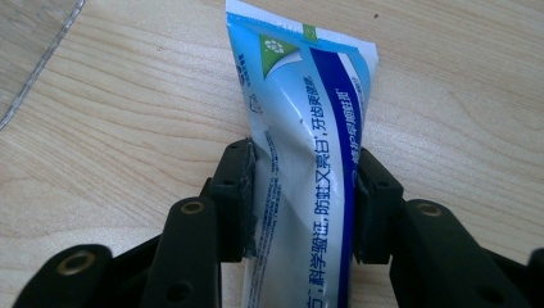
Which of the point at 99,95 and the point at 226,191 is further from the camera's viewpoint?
the point at 99,95

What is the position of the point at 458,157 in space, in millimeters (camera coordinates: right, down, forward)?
(76, 1, 112)

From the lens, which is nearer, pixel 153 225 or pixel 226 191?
pixel 226 191

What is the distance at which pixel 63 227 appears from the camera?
0.369 feet

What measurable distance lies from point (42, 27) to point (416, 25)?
164 millimetres

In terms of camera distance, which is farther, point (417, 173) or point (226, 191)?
point (417, 173)

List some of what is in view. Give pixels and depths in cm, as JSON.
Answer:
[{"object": "light wooden table", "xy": [128, 128], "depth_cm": 11.8}]

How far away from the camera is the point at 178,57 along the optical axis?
12.2 cm

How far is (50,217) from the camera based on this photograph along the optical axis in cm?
11.3

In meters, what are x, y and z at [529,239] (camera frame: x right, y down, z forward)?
(0.099, 0.033, 0.107)

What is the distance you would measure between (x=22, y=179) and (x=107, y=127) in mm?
41

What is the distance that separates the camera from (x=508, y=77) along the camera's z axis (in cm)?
11.6

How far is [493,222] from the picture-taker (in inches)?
4.25

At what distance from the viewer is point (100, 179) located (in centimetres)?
11.5

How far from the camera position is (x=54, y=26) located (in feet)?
0.40

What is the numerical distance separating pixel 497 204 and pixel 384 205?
74 millimetres

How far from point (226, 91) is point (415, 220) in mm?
87

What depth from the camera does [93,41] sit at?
4.88 inches
